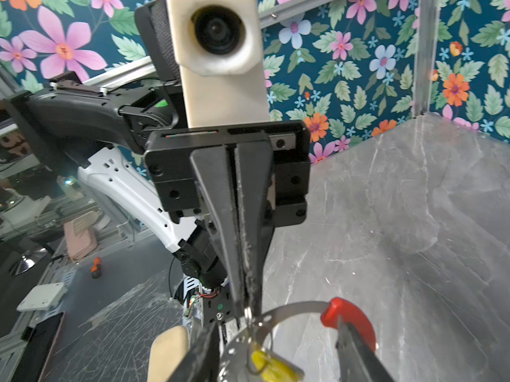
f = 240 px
[request] Quick sanity check: is the yellow-tagged key closer than 60 millimetres to the end effector tips?
[reply] yes
